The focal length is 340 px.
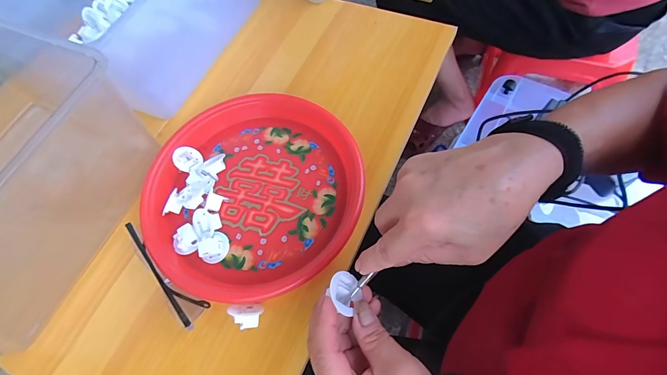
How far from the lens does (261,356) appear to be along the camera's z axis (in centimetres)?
31.7

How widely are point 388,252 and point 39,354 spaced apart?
366 millimetres

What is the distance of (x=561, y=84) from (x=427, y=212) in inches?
31.08

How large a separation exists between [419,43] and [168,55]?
0.38 metres

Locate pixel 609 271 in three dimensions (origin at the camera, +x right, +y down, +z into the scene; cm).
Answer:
(15.0, 4.6, 18.4)

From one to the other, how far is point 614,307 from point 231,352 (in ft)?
0.98

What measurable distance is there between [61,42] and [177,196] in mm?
175

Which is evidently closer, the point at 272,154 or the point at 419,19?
the point at 272,154

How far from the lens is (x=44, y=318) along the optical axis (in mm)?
349

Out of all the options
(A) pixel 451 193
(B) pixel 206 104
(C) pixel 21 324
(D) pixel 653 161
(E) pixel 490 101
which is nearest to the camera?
(A) pixel 451 193

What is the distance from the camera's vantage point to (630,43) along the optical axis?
0.69 meters

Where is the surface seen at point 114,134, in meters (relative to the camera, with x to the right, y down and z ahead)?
(-0.259, -0.063, 0.402)

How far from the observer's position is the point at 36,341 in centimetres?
33.9

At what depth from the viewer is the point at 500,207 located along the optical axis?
0.20 meters

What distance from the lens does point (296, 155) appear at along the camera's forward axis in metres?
0.40

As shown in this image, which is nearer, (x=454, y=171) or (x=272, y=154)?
(x=454, y=171)

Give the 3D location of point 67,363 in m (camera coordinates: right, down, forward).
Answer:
(-0.260, 0.172, 0.332)

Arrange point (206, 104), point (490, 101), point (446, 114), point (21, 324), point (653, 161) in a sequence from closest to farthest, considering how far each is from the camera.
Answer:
1. point (653, 161)
2. point (21, 324)
3. point (206, 104)
4. point (490, 101)
5. point (446, 114)

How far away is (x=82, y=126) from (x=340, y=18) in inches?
14.54

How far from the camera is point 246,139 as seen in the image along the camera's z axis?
42.1 centimetres

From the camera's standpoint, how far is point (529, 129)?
0.23 metres

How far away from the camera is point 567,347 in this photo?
0.624ft

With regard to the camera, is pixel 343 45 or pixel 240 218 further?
pixel 343 45
